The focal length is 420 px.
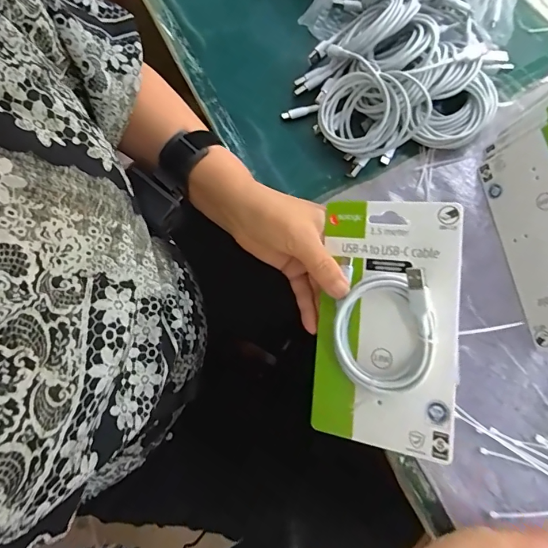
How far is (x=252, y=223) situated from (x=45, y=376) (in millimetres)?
185

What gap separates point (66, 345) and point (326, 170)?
0.30 metres

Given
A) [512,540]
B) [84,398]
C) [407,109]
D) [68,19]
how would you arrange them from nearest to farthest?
[84,398], [68,19], [512,540], [407,109]

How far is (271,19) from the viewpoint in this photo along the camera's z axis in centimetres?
48.9

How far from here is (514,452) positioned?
0.36 meters

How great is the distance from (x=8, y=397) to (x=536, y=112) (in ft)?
1.50

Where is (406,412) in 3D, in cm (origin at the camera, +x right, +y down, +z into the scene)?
(9.4, 9.6, 32.4)

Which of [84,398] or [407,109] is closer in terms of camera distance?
[84,398]

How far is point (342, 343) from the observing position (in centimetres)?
32.7

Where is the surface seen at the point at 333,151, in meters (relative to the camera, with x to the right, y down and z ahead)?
(0.061, -0.131, 0.439)

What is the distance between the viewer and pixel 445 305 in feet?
1.04

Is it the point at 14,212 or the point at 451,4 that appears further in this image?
the point at 451,4

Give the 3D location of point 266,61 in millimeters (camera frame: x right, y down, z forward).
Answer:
(-10, -252, 473)

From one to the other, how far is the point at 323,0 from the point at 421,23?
13.0cm

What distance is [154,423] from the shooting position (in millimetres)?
443

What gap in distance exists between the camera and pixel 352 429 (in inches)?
13.41

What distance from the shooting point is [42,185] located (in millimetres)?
223

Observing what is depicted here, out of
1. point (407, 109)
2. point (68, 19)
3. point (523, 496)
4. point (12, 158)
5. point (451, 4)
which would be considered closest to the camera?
point (12, 158)

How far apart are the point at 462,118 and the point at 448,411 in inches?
11.17

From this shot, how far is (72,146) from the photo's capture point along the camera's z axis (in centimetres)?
23.9

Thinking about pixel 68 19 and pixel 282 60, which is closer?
pixel 68 19

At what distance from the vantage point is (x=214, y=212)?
37.3 centimetres
